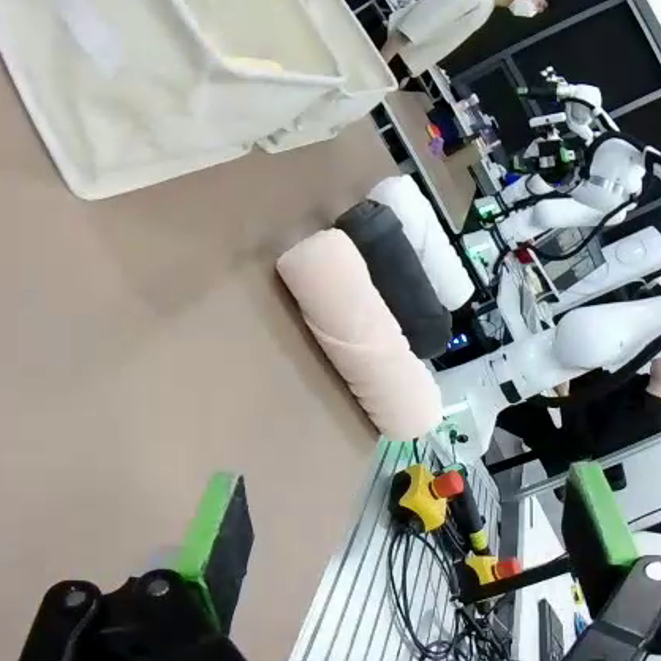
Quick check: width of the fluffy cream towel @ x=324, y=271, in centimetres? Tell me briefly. The width across the fluffy cream towel @ x=324, y=271 works out to 7.3 centimetres.
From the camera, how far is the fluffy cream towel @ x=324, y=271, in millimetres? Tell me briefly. From the lens, the fluffy cream towel @ x=324, y=271 is about 506 millimetres away.
